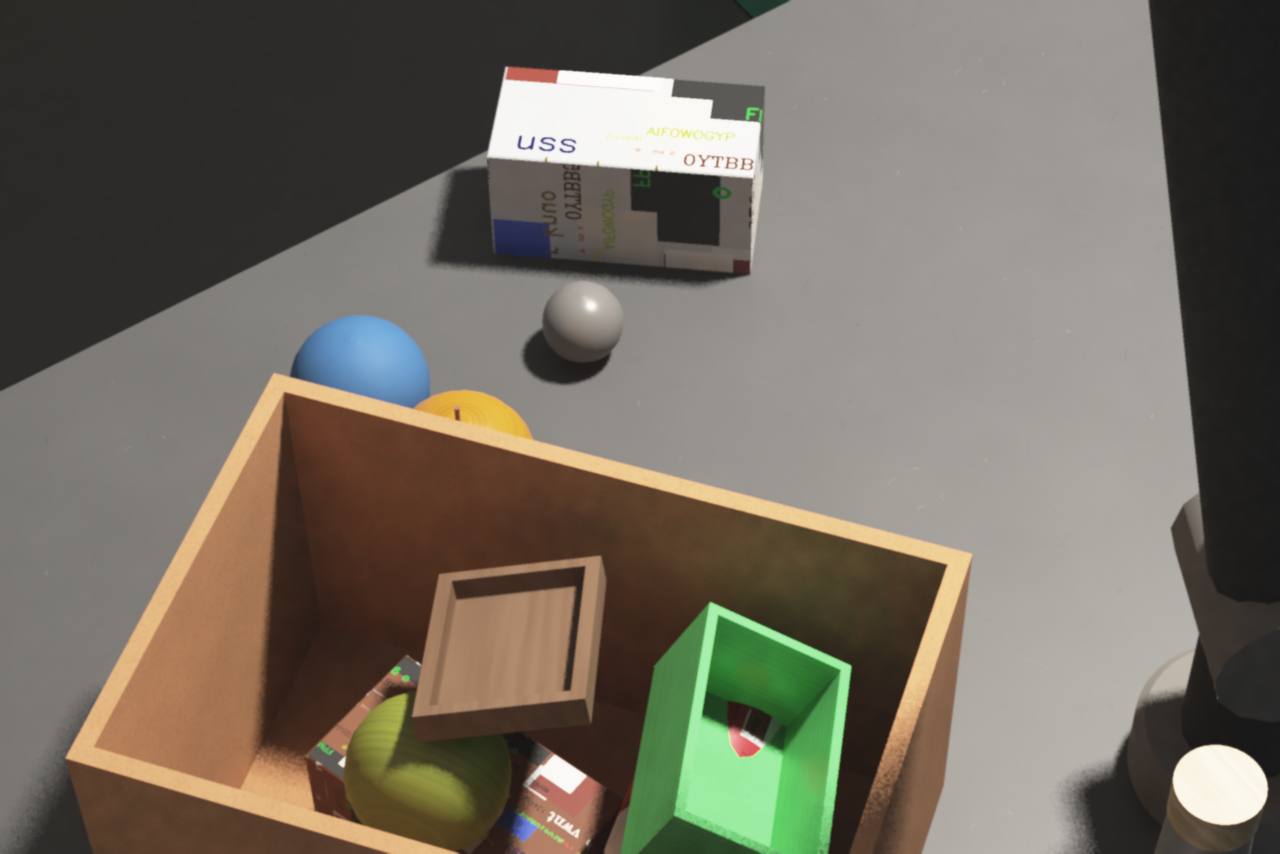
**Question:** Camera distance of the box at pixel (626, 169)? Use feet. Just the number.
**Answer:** 4.8

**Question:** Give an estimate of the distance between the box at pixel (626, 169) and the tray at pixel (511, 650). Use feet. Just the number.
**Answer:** 1.1

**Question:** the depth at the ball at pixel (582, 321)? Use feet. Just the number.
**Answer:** 4.8

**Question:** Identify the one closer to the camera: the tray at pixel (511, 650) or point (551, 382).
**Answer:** tray at pixel (511, 650)

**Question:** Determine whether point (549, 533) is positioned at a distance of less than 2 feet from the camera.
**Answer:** No.

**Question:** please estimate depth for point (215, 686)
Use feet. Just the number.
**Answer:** 4.1

